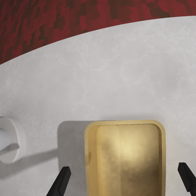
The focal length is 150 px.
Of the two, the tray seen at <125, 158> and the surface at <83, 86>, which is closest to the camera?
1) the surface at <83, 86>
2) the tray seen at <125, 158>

2

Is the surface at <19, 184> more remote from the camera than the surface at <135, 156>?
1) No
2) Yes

2

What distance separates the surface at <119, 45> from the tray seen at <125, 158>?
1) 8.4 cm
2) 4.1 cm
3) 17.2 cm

3

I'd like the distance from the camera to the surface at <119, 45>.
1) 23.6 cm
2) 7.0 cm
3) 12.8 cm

1

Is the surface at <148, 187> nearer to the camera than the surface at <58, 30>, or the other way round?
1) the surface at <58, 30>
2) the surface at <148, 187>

2

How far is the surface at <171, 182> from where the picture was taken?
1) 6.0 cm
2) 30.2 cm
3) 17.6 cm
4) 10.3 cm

3

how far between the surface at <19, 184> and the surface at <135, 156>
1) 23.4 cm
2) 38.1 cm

1

